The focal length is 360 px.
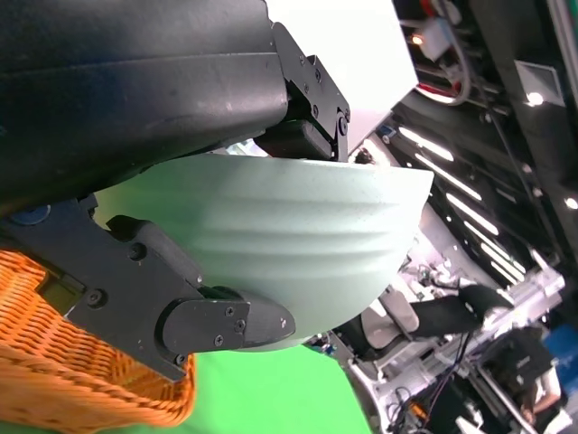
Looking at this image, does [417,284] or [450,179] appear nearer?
[417,284]

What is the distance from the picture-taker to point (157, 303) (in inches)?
3.85

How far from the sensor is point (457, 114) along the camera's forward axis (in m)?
4.353

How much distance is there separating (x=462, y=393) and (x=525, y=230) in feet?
11.149

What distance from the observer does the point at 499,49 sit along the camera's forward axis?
9.557 ft

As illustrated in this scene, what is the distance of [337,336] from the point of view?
1.888 m

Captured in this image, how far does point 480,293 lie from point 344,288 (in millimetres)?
2015

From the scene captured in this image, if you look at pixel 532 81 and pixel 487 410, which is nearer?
pixel 487 410

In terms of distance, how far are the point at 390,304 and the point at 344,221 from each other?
6.116 feet

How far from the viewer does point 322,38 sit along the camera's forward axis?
168.2 centimetres

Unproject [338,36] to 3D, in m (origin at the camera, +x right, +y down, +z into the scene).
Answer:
(0.209, -0.880, 1.713)

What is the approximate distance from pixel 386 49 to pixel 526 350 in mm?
2260

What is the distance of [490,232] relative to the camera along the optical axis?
5221mm

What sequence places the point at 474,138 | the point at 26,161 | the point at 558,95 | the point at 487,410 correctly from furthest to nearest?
the point at 474,138 → the point at 558,95 → the point at 487,410 → the point at 26,161

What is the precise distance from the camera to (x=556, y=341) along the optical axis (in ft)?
14.844

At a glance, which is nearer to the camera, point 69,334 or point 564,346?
point 69,334

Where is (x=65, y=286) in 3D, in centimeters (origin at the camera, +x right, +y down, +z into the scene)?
(-5.4, 1.6, 8.3)

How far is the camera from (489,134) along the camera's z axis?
4.152 metres

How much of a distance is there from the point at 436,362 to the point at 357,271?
8.567 ft

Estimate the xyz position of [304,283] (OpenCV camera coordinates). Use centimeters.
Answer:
(0.4, 2.5, 13.6)

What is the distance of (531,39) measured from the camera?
8.736 feet

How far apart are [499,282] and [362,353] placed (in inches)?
176.33

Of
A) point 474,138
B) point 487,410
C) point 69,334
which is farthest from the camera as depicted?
point 474,138
